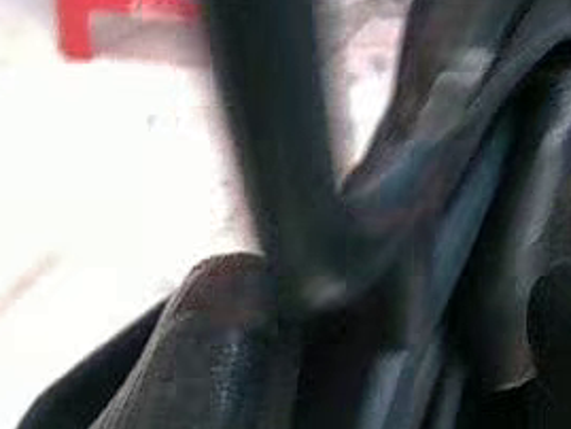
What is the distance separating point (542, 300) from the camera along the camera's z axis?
90mm

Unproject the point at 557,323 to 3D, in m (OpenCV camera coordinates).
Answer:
(0.028, 0.011, 0.085)

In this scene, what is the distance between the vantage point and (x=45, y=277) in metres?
1.067

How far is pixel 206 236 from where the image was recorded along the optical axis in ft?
3.598

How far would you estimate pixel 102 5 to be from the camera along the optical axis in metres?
1.225

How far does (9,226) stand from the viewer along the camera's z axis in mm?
1115

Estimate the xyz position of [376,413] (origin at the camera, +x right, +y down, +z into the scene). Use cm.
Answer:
(1.2, 2.5, 10.6)

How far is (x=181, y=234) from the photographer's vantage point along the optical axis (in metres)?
1.100

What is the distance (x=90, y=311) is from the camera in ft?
3.402

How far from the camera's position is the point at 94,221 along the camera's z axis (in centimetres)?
111.5

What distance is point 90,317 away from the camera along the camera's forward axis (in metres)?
1.031
